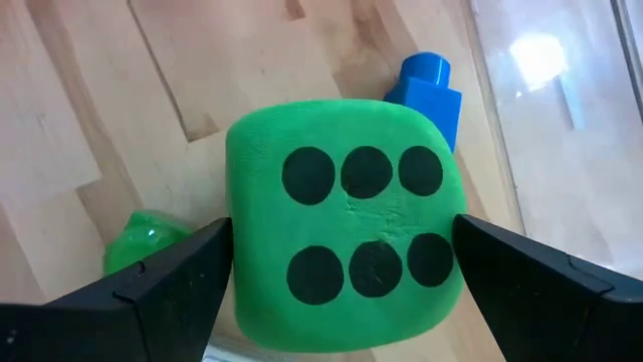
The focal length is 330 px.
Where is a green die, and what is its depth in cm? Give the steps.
Pixel: (346, 250)
Opposite edges: (234, 232), (453, 216)
Span in pixels = sqrt((453 - 234)^2 + (232 - 216)^2) = 220 px
Physical span ≈ 6.8 cm
Depth = focal length * physical span / span in pixels = 330 * 6.8 / 220 = 10.2 cm
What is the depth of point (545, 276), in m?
0.073
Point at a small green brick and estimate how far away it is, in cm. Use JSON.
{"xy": [141, 241], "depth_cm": 13.8}
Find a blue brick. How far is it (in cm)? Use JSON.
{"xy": [427, 85], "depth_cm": 16.2}
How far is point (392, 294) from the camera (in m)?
0.097
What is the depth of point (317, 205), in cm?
9.6
